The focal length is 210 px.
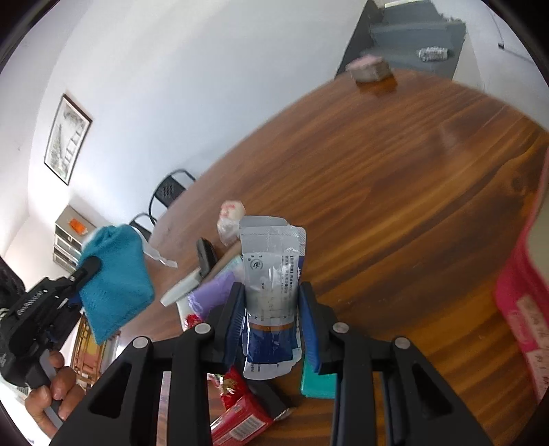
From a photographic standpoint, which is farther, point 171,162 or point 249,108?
point 171,162

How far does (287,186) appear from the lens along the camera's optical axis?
28.5 cm

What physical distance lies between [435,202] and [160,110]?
202.3 centimetres

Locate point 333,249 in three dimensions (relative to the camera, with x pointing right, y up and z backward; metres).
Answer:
(0.055, -0.013, -0.180)

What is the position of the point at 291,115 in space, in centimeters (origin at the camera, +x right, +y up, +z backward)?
(5.4, 29.4, -46.2)

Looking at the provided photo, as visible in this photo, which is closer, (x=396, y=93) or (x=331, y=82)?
(x=396, y=93)

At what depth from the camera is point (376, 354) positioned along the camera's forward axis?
0.06 m

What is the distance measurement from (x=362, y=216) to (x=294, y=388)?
15.5 cm

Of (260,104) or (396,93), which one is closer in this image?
(396,93)

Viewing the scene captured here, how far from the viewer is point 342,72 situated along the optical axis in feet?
4.24

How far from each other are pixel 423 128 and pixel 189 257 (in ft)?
1.35

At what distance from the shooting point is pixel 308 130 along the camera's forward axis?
0.35 metres

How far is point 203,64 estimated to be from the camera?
121.2 centimetres

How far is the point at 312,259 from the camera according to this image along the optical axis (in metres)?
0.19

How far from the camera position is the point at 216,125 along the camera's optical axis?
1.63 meters

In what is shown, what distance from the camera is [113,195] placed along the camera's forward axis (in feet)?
6.69

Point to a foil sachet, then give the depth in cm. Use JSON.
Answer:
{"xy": [273, 271], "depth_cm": 10.9}

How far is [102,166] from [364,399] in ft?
8.85
